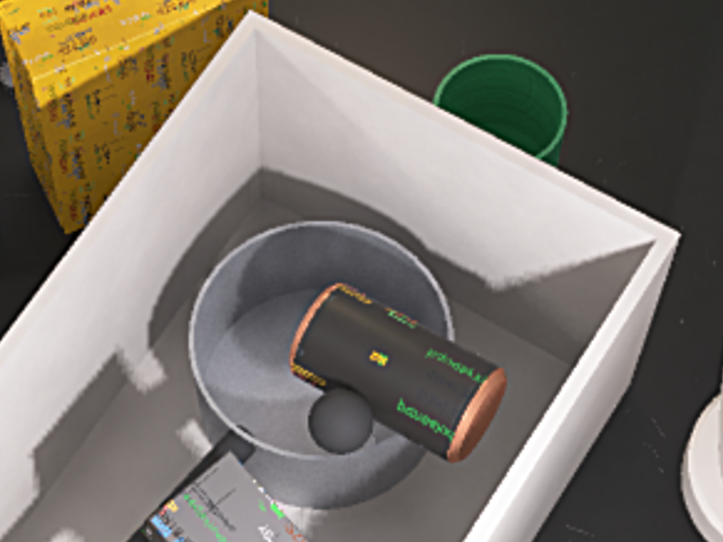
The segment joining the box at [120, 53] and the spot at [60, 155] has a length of 0.10 m.
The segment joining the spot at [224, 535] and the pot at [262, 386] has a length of 0.24 m.
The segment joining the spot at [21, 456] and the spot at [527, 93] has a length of 0.44 m.
